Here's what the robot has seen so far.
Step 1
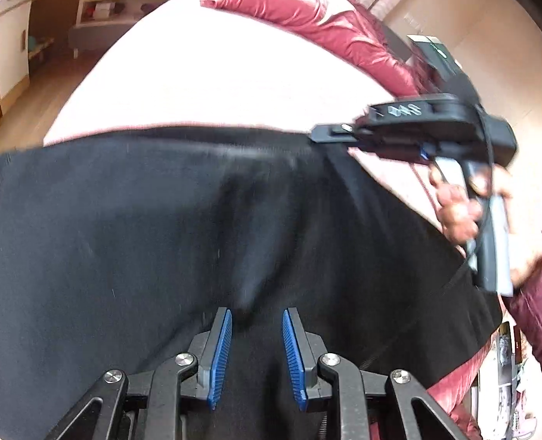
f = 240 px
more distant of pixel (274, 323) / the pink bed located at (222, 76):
pink bed located at (222, 76)
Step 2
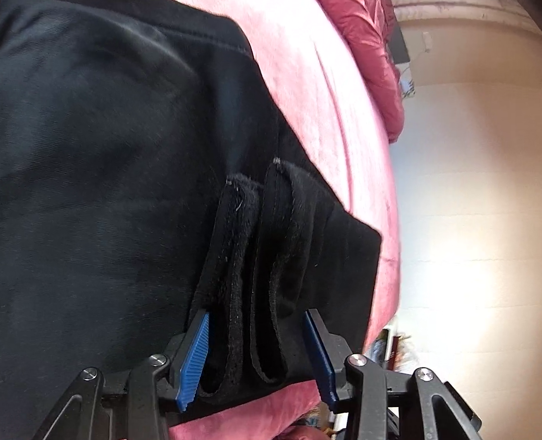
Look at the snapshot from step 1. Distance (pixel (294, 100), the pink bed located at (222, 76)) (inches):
3.8
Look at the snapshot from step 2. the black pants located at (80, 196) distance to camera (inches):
3.0
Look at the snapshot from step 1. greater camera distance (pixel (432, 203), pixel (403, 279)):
pixel (432, 203)
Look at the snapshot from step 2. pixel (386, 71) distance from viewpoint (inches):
37.0
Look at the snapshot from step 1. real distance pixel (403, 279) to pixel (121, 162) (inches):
9.4
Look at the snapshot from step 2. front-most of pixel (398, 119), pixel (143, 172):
pixel (143, 172)
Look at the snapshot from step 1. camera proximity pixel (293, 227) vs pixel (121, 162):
pixel (121, 162)
